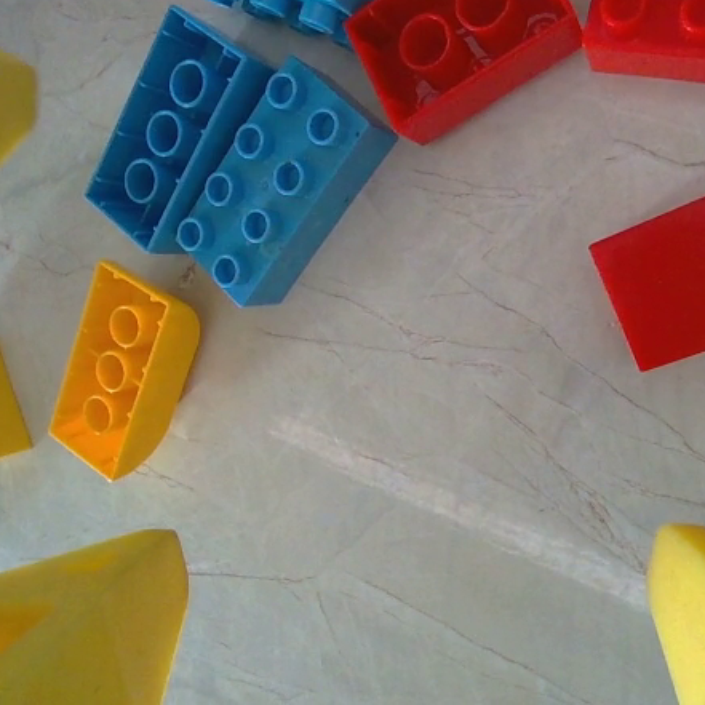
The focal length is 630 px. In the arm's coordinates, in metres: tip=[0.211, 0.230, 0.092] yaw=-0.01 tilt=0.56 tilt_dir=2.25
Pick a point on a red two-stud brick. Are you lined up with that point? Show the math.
Red two-stud brick: pixel (670, 2)
Going straight down, the gripper lands at: (525, 442)
Offset right in the image ≈ 0.036 m
Offset up in the image ≈ 0.099 m
Image right, in the arm's axes = (cos(yaw), sin(yaw)) = (cos(-0.01), sin(-0.01)) = (1.000, -0.010)
Image up, in the arm's axes = (-sin(yaw), cos(yaw)) = (0.010, 1.000)
Move = offset right * image right + offset up * image up = 0.036 * (1.000, -0.010) + 0.099 * (0.010, 1.000) = (0.037, 0.099) m
Target = tip + move = (0.211, 0.230) + (0.037, 0.099) = (0.248, 0.329) m
Distance to move = sqrt(0.037^2 + 0.099^2) = 0.106 m
Lined up (within 0.02 m)? 0.106 >= 0.02, so no
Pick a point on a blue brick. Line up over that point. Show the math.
Blue brick: pixel (304, 154)
Going straight down, the gripper lands at: (525, 442)
Offset right in the image ≈ -0.055 m
Offset up in the image ≈ 0.077 m
Image right, in the arm's axes = (cos(yaw), sin(yaw)) = (cos(-0.01), sin(-0.01)) = (1.000, -0.010)
Image up, in the arm's axes = (-sin(yaw), cos(yaw)) = (0.010, 1.000)
Move = offset right * image right + offset up * image up = -0.055 * (1.000, -0.010) + 0.077 * (0.010, 1.000) = (-0.054, 0.078) m
Target = tip + move = (0.211, 0.230) + (-0.054, 0.078) = (0.157, 0.308) m
Distance to move = sqrt((-0.054)^2 + 0.078^2) = 0.095 m
Lined up to begin with (within 0.02 m)? 0.095 >= 0.02, so no
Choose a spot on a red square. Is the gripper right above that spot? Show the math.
Red square: pixel (481, 18)
Going straight down, the gripper lands at: (525, 442)
Offset right in the image ≈ -0.005 m
Offset up in the image ≈ 0.104 m
Image right, in the arm's axes = (cos(yaw), sin(yaw)) = (cos(-0.01), sin(-0.01)) = (1.000, -0.010)
Image up, in the arm's axes = (-sin(yaw), cos(yaw)) = (0.010, 1.000)
Move = offset right * image right + offset up * image up = -0.005 * (1.000, -0.010) + 0.104 * (0.010, 1.000) = (-0.004, 0.104) m
Target = tip + move = (0.211, 0.230) + (-0.004, 0.104) = (0.207, 0.334) m
Distance to move = sqrt((-0.004)^2 + 0.104^2) = 0.104 m
Lined up (within 0.02 m)? 0.104 >= 0.02, so no
